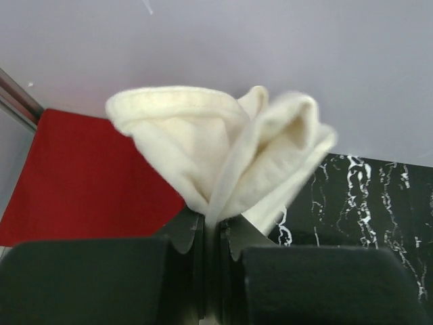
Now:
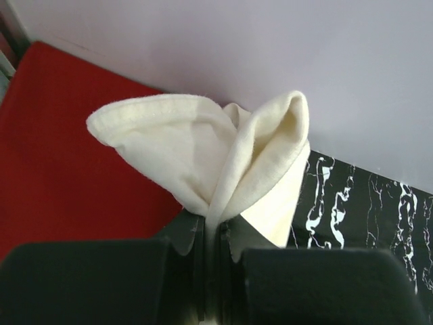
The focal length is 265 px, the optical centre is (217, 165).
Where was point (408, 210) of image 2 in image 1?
[360, 179]
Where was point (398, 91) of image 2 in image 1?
[239, 78]
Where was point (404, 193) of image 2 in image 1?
[354, 164]
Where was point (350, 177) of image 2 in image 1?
hidden
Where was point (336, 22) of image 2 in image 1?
[158, 51]
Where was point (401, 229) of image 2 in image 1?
[353, 196]
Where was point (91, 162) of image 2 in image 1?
[77, 171]
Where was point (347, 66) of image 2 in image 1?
[192, 72]
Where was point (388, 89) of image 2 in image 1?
[231, 78]
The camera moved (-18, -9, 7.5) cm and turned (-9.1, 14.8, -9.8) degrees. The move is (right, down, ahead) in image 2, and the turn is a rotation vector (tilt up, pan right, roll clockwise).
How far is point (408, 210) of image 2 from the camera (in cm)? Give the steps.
Same point in image 1: (360, 179)
Lens distortion: small
With the camera's turn undone = (360, 179) rotated by (9.1, -14.8, 9.8) degrees = (280, 154)
Disparity in x = 280 − 408 = -128 px
Pixels from centre = 280 − 217 = 63 px
Depth = (focal length × move right − pixels from centre × move ahead) ÷ disparity = (265 × (-18) − 63 × 7.5) ÷ (-128) = (-4770 − 472.5) ÷ (-128) = -5242.5 ÷ (-128) = 41.0 cm
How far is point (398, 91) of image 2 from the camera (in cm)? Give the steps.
Same point in image 1: (239, 78)
Lens distortion: small
With the camera's turn undone = (239, 78) rotated by (9.1, -14.8, 9.8) degrees = (189, 27)
Disparity in x = 189 − 398 = -209 px
Pixels from centre = 189 − 217 = -28 px
Depth = (focal length × move right − pixels from centre × move ahead) ÷ disparity = (265 × (-18) − (-28) × 7.5) ÷ (-209) = (-4770 − (-210)) ÷ (-209) = -4560 ÷ (-209) = 21.8 cm
